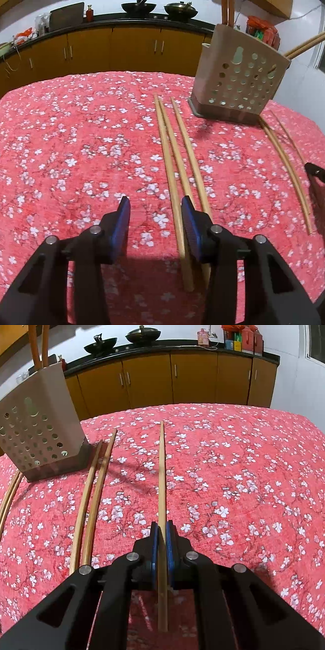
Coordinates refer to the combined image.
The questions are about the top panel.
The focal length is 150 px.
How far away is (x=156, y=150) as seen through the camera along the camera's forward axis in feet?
0.543

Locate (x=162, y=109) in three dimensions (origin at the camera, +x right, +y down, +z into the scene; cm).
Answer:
(0.1, -7.7, 21.3)

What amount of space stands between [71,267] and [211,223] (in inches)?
4.25

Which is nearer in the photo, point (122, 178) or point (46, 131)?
point (122, 178)

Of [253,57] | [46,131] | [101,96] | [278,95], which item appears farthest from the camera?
[278,95]

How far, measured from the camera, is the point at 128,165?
5.87 inches

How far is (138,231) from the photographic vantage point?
0.369ft

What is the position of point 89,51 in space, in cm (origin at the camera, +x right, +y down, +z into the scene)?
(-56.9, -88.9, 87.9)

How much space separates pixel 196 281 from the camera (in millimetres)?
91

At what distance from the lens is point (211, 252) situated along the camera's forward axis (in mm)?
66

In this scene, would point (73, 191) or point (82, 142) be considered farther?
point (82, 142)

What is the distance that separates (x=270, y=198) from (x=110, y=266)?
18.1 cm

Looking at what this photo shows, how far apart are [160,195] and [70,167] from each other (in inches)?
3.72

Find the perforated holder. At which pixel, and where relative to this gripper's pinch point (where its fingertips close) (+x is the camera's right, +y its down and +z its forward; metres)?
(239, 83), offset (0.113, -0.144, 0.041)

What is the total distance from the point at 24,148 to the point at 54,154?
2.24 inches

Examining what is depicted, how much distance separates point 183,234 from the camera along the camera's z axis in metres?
0.114

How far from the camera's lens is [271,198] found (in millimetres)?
148

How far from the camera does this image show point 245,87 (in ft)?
0.585
